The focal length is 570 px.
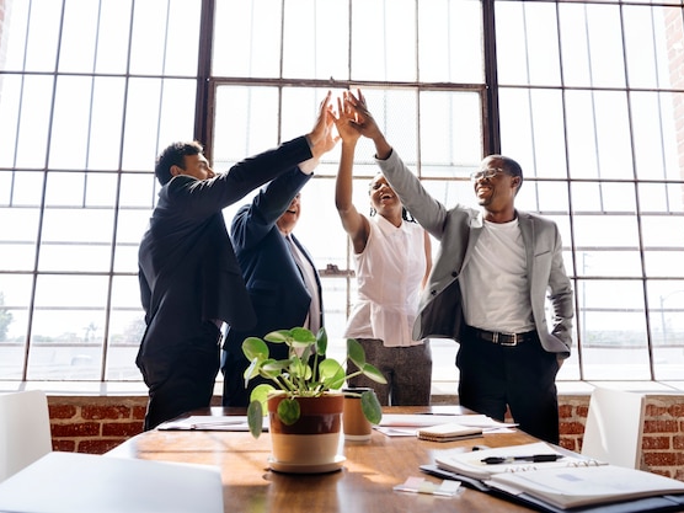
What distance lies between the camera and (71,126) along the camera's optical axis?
3.12 metres

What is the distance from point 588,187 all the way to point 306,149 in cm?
193

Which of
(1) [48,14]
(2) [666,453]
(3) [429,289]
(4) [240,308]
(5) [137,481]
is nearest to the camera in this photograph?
(5) [137,481]

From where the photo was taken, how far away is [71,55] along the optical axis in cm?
319

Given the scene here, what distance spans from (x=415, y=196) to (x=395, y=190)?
0.08 meters

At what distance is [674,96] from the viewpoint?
131 inches

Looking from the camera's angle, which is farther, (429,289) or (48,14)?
(48,14)

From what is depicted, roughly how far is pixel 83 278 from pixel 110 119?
0.88 m

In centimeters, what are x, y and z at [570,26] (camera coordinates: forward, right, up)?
(337, 135, 136)

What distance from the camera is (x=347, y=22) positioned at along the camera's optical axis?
325 cm

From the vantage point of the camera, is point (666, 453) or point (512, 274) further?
point (666, 453)

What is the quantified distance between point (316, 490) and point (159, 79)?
2.85 metres

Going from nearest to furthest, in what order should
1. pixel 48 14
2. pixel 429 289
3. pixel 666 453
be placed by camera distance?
pixel 429 289 → pixel 666 453 → pixel 48 14

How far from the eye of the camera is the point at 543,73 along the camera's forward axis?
330 cm

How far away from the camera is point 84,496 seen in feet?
2.14

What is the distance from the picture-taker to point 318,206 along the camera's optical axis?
9.97ft

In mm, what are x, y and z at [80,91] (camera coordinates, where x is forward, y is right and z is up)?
(3150, -1435, 905)

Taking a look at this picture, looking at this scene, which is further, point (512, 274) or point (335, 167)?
point (335, 167)

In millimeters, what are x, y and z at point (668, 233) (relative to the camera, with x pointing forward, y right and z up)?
(3174, 1819, 130)

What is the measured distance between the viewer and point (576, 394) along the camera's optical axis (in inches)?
105

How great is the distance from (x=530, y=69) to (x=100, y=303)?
2.70 meters

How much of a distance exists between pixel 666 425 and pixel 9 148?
11.9 feet

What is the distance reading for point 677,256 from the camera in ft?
10.3
